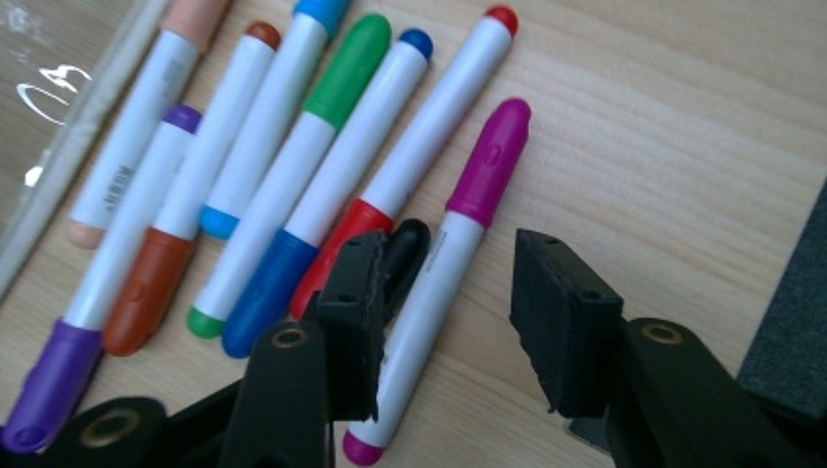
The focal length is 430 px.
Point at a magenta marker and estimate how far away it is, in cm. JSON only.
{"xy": [504, 137], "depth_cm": 14.7}
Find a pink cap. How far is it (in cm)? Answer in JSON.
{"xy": [194, 24], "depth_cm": 16.6}
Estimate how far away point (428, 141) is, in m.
0.151
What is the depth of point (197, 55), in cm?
17.1
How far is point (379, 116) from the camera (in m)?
0.154
